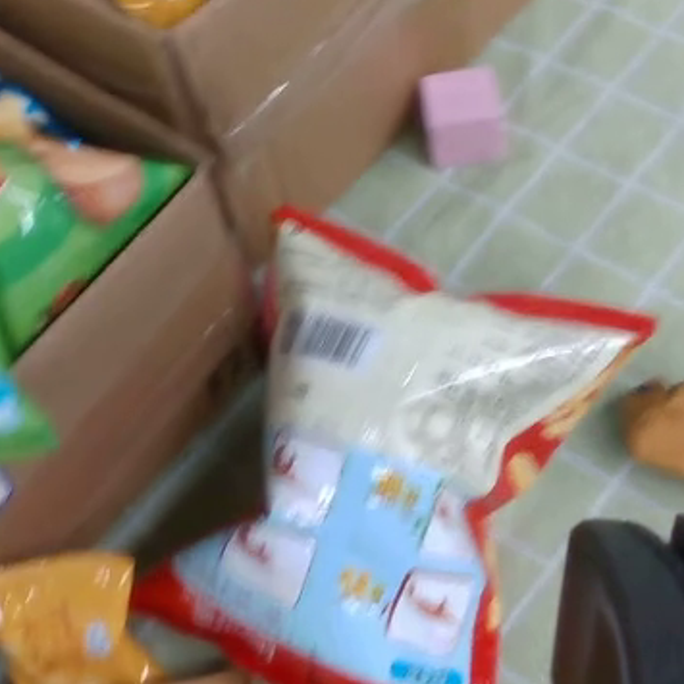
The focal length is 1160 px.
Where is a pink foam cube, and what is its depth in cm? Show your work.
Position in the image: (461, 101)
Opposite edges: (455, 72), (470, 163)
Size in pixels = sqrt((470 - 455)**2 + (163 - 72)**2) = 92 px
True size ~ 5.2 cm
Distance = focal length * true size / size in pixels = 1160 * 5.2 / 92 = 65.6 cm
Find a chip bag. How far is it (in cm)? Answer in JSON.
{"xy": [419, 401], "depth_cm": 44.3}
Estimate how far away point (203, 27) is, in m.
0.455
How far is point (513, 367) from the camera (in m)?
0.451
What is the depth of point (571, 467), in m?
0.535
